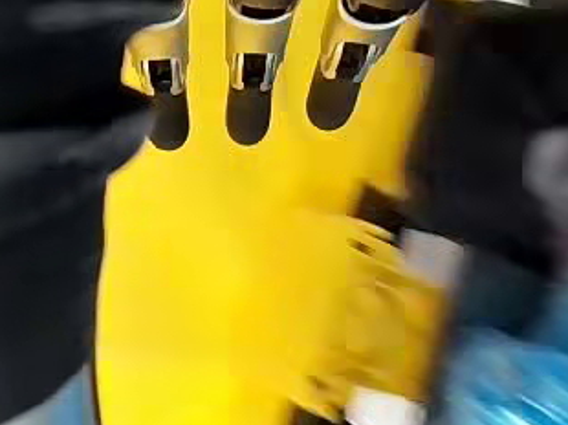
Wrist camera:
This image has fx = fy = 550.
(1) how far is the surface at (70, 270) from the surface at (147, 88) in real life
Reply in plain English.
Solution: They're about 89 millimeters apart.
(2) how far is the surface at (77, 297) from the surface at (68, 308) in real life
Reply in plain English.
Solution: They're about 2 millimeters apart.
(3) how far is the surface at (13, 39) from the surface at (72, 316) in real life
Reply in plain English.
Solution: They're about 32 millimeters apart.
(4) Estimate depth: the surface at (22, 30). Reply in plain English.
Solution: Roughly 47 millimeters.
